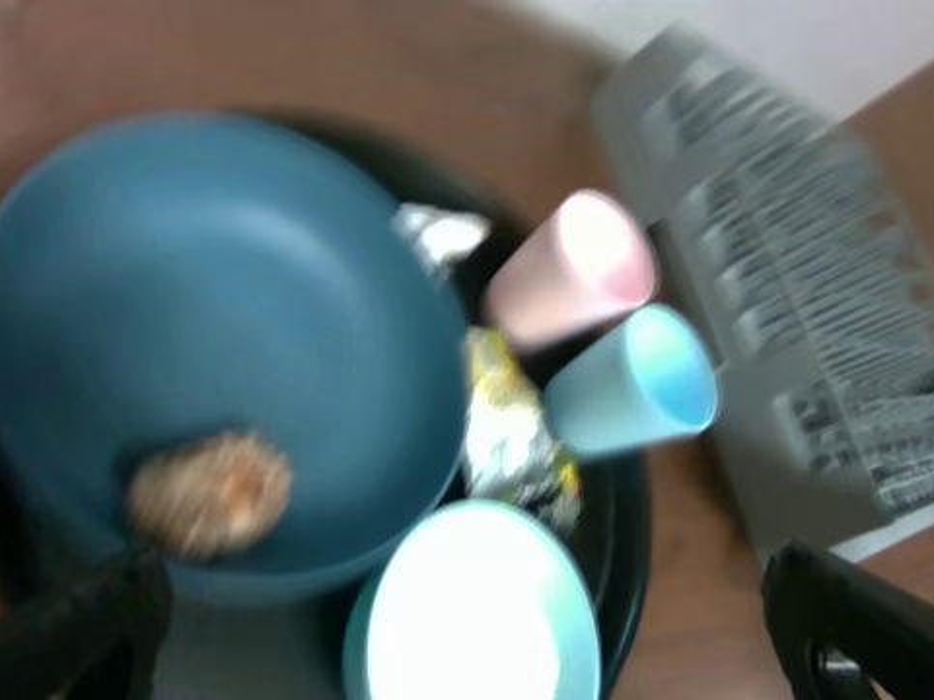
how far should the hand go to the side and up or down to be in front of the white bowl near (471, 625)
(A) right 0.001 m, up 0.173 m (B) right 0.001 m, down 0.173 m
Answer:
B
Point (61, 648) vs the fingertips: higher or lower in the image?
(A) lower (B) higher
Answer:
A
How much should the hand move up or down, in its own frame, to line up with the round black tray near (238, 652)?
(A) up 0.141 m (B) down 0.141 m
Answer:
B
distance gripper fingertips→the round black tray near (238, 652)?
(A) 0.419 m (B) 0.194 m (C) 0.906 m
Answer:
B
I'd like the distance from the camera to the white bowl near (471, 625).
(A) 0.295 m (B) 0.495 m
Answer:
A
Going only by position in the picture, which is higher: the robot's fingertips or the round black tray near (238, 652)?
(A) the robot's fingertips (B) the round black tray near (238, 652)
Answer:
A
